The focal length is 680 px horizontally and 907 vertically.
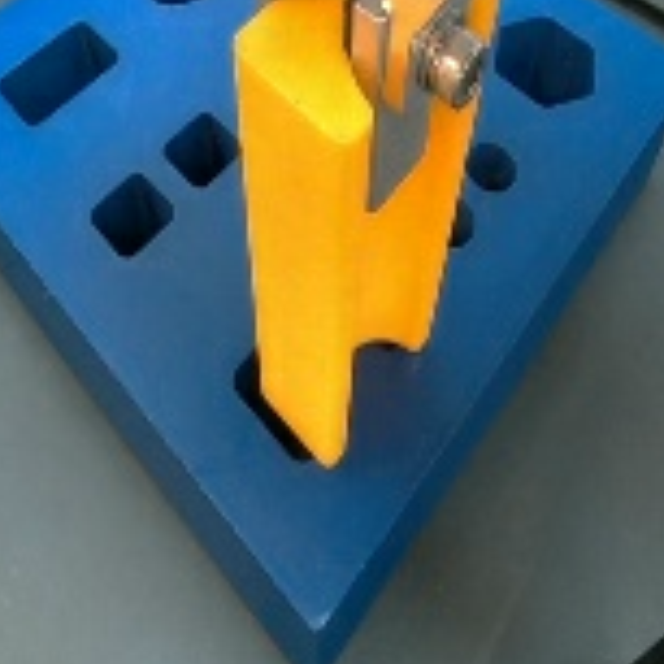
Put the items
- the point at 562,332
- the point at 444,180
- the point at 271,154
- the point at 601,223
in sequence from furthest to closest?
the point at 562,332 > the point at 601,223 > the point at 444,180 > the point at 271,154

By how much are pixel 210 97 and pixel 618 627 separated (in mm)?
201

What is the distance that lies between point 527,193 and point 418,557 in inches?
4.06

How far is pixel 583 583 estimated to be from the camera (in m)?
0.236

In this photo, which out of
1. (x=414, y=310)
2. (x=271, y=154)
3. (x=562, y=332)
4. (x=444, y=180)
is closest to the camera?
(x=271, y=154)

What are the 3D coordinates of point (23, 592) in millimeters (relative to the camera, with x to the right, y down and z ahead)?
(-103, 65, 226)

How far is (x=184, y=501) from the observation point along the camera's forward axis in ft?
0.708

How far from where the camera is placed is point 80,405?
0.837 feet

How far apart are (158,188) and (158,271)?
1.09 inches

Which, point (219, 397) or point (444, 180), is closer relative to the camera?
point (444, 180)

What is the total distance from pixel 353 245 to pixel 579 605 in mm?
150

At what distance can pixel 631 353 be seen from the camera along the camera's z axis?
0.275 m

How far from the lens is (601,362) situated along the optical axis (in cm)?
27.3

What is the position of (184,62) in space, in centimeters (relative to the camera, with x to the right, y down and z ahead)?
(-5.9, -8.1, 26.5)

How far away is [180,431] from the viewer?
0.198 m

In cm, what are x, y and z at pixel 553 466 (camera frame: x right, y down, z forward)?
(8.1, 3.6, 25.3)

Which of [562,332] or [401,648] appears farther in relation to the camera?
[562,332]

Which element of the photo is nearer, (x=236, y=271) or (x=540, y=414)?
(x=236, y=271)

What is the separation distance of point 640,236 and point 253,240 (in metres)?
0.214

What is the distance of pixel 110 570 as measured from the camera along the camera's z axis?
23.0cm

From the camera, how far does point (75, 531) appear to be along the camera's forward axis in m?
0.235

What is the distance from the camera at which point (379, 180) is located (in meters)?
0.129

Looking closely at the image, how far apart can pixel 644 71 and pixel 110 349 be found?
22.2 centimetres
